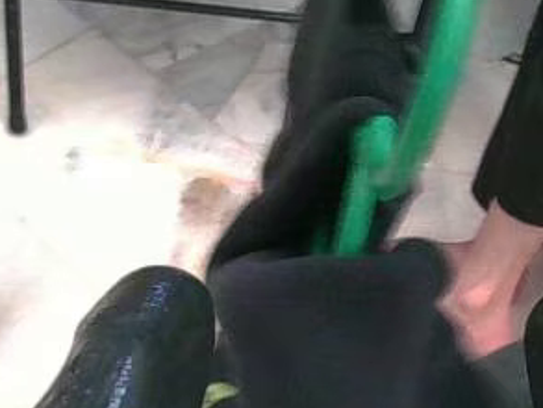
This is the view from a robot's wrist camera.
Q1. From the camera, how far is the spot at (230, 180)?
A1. 104.4 cm

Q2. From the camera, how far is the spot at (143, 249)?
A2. 96.8 cm

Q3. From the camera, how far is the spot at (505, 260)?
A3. 78.1 cm

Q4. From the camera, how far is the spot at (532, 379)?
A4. 9.7 cm

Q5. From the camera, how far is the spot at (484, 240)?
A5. 79.1 cm

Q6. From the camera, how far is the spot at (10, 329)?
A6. 86.1 cm

